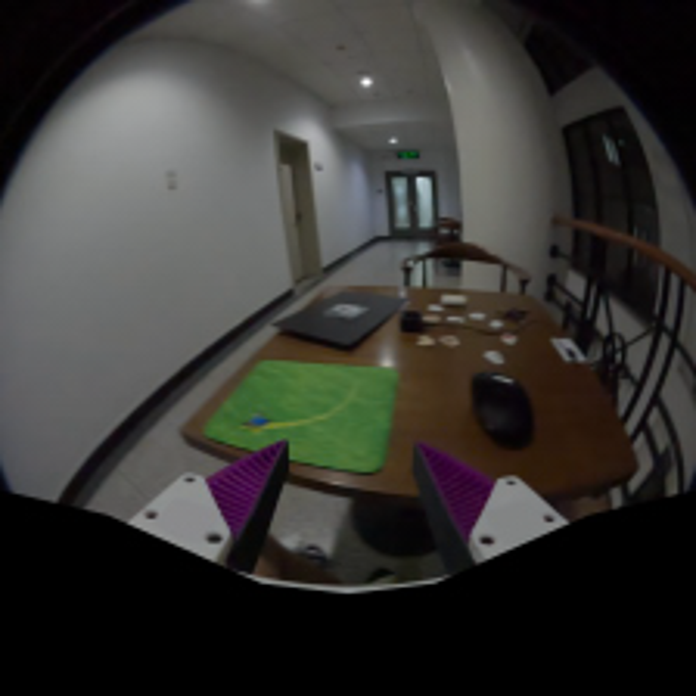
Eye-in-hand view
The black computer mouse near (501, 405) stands 7 centimetres high.
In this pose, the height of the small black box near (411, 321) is 3 centimetres.
